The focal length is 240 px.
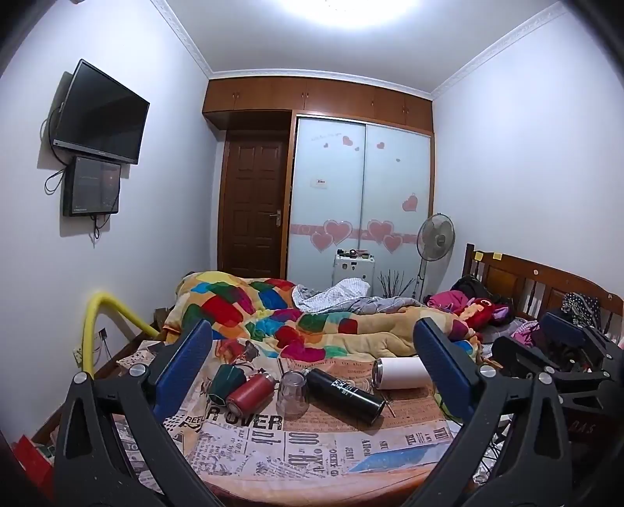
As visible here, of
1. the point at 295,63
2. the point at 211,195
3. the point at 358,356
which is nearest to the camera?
the point at 358,356

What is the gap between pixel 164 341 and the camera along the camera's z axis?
818 mm

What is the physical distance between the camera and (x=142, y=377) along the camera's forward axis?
0.202 ft

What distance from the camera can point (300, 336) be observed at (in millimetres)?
912

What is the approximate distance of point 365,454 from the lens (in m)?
0.33

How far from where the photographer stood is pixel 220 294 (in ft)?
3.27

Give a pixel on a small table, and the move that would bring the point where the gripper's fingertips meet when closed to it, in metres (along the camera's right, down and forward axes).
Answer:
(312,440), offset (0.000, 0.339, 0.236)

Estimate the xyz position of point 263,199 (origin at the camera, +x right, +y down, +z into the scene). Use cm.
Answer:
(-61.7, -66.5, 294.2)

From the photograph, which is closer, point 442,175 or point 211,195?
point 442,175

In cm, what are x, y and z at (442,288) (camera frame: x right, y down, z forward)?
(129.2, 36.2, 211.4)

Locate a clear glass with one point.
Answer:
(293, 394)

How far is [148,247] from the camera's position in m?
1.54

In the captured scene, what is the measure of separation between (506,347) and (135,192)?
73.35 inches

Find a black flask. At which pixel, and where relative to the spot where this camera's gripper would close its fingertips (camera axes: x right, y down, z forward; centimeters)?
(345, 394), offset (7.1, 26.7, 31.0)

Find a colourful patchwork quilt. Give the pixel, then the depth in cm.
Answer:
[296,316], 108.1 cm

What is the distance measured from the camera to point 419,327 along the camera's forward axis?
0.10 meters

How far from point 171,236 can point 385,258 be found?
6.983 ft

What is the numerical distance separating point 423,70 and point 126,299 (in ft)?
10.47

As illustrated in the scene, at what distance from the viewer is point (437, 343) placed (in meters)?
0.09

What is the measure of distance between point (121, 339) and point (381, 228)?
98.36 inches

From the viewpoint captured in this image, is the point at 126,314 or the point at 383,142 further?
the point at 383,142

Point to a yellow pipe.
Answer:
[89,327]
